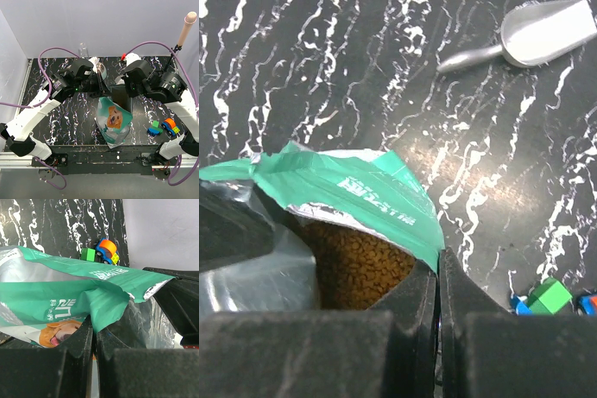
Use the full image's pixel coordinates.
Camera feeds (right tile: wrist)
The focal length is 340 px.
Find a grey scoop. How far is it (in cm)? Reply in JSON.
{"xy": [538, 39], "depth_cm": 47.5}
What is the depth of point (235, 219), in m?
0.129
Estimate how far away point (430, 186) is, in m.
0.494
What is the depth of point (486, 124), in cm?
49.6
